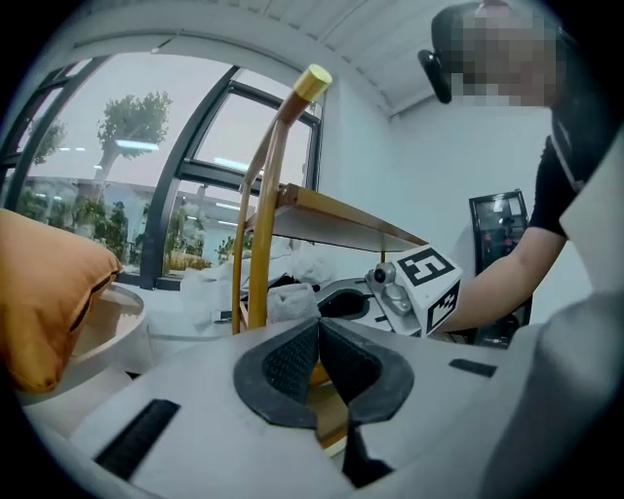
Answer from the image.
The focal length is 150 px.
Straight-line distance, the spot at pixel (228, 311) to the spot at pixel (376, 125) in cm? A rough figure will do.
Answer:
193 cm
Straight-line distance, the spot at pixel (421, 206) to the spot at pixel (390, 290) in cm? A rough figure will do.
Answer:
152 cm
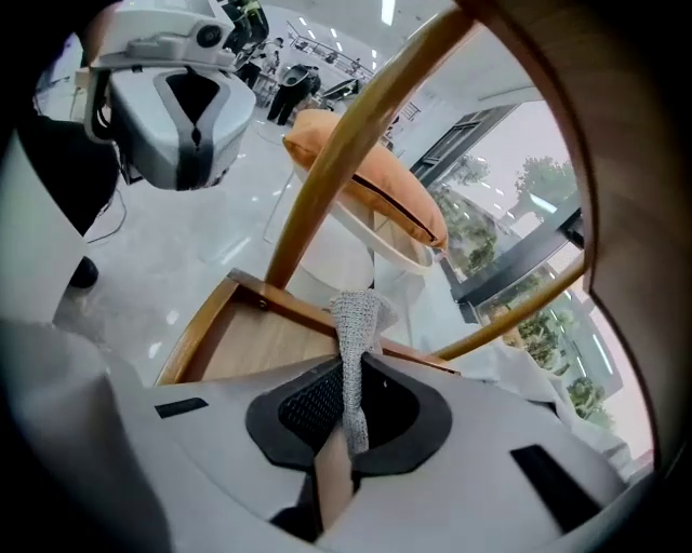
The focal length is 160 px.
Straight-line distance, the spot at pixel (452, 350) to the spot at pixel (315, 283) in cm? A rough figure will do.
Answer:
46 cm
Straight-line distance, the spot at pixel (368, 352) to the spot at pixel (233, 352) in cm? A rough figure will do.
Answer:
9 cm
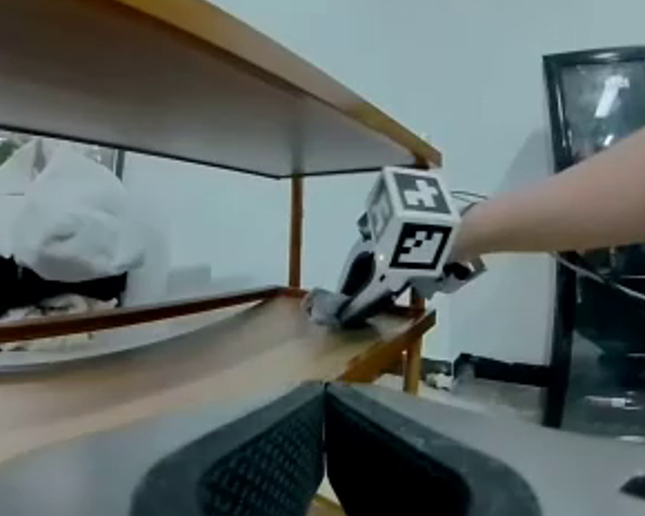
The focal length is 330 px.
Straight-line distance, the spot at pixel (530, 285) to the spot at pixel (103, 78) in cm? A rough figure will do.
Answer:
132 cm
Straight-line distance, the spot at pixel (170, 328) to the spot at pixel (501, 167) in cm? A rough figure will do.
Answer:
120 cm
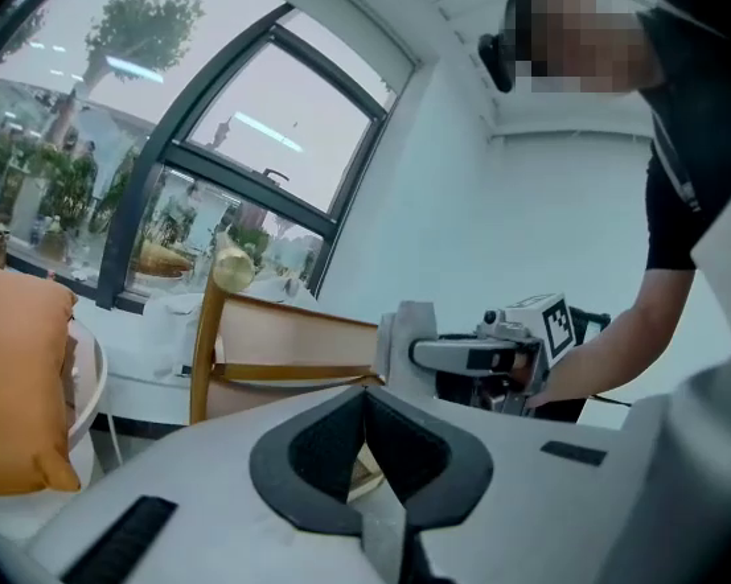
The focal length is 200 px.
Straight-line distance, the spot at pixel (447, 309) to the spot at pixel (461, 233) in cm? A rough figure will do.
Answer:
56 cm
Straight-line distance, the spot at pixel (452, 246) to the spot at pixel (458, 259) in cm? A rough figure will do.
Answer:
13 cm
